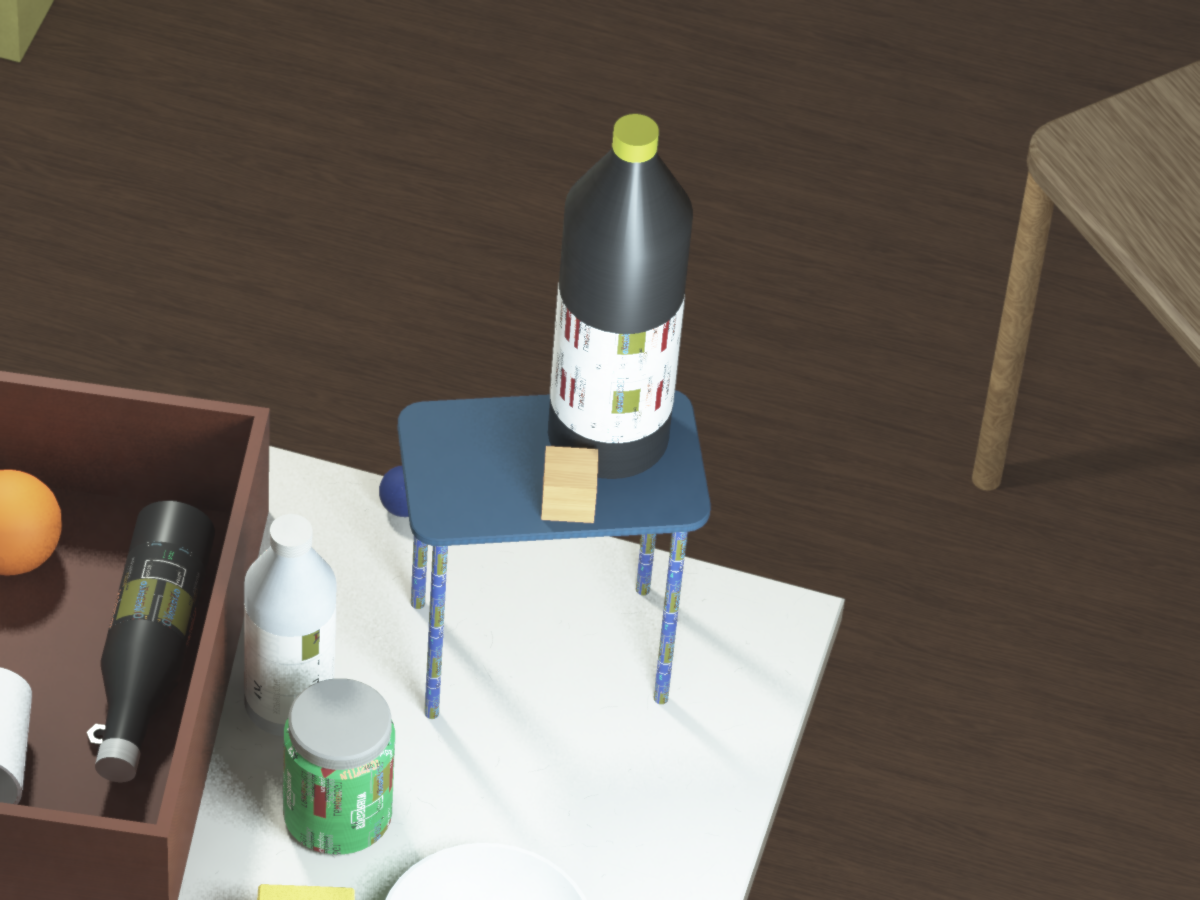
Estimate, in the real 3D scene, the distance from the jar @ (338, 766) to the spot at (439, 692). Use cm. 17
does the spot at (390, 806) sit closer to the lens than the spot at (1059, 694) does yes
100 centimetres: is the spot at (357, 780) farther than that from the camera? yes
Is the bottle @ (150, 627) less than 170 centimetres from the camera? no
Is it the spot at (880, 303) or the spot at (308, 777) that's closer to the camera? spot at (308, 777)
How far does the jar @ (338, 766) lie from the point of view of this shot? Use cm. 329
So how far away from us is the spot at (458, 539) in this picture? Use cm. 329
